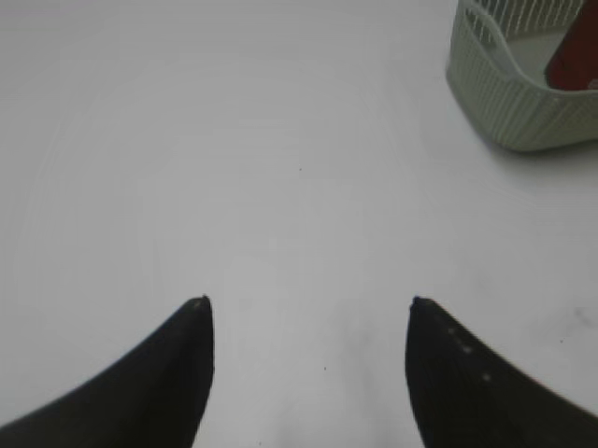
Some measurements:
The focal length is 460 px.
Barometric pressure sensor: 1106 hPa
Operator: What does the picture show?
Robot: A mostly empty white surface with a pale grey-green basket holding something dark red at the top right, and two dark gripper fingers at the bottom.
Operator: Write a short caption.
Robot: A gripper faces a bare white surface with a basket in the far corner.
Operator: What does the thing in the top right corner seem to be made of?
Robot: Probably plastic
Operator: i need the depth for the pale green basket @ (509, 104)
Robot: approximately 38 centimeters
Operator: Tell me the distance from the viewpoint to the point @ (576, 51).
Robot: approximately 41 centimeters
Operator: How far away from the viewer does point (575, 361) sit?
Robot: approximately 34 centimeters
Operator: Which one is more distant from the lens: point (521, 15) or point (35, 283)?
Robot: point (521, 15)
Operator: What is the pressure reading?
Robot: 1106 hPa
